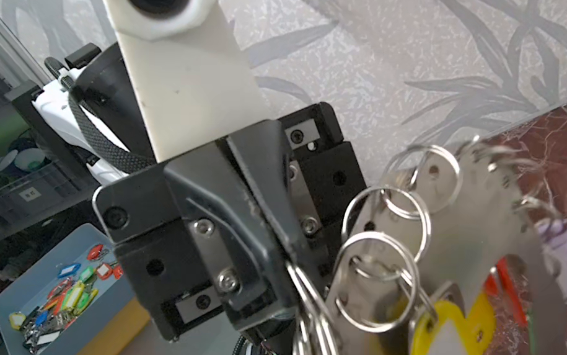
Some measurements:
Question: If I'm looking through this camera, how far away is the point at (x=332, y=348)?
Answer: 9.4 centimetres.

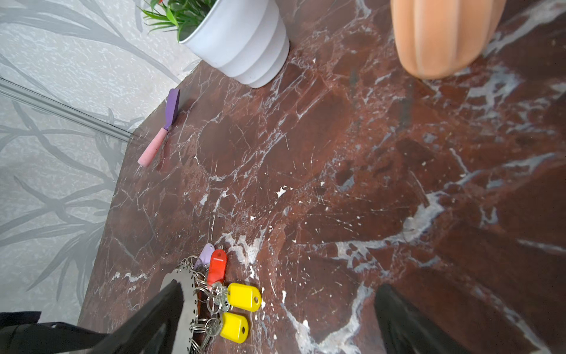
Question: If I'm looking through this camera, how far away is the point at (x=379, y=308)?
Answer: 8.8 centimetres.

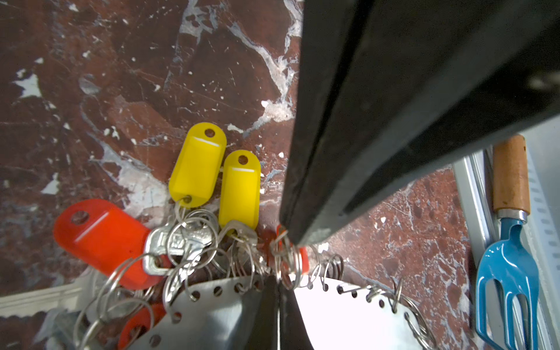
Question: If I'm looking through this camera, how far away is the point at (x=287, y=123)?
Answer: 14.1 centimetres.

